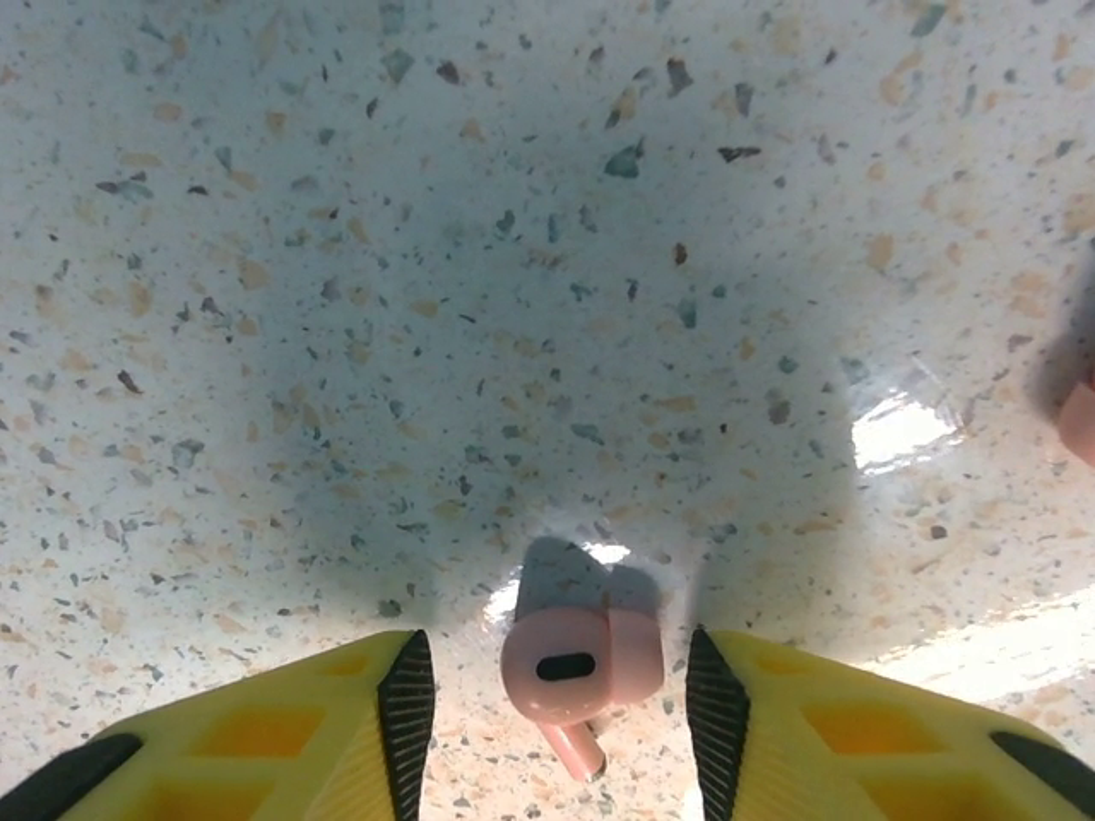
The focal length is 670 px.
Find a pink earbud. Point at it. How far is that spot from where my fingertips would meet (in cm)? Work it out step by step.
Where the fingertips would meet: pixel (559, 666), depth ≈ 9.3 cm
Pink earbud: pixel (580, 657), depth ≈ 8.5 cm
Forward = object depth - fingertip depth = 8.5 - 9.3 = -0.8 cm
Right of the fingertips ≈ 0.3 cm
Down from the fingertips ≈ -0.4 cm
Distance = √(forward² + right² + down²) = √((-0.8)² + 0.3² + (-0.4)²) = 0.9 cm
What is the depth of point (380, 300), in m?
0.082
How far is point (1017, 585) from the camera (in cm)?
8.7
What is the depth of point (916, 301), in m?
0.075
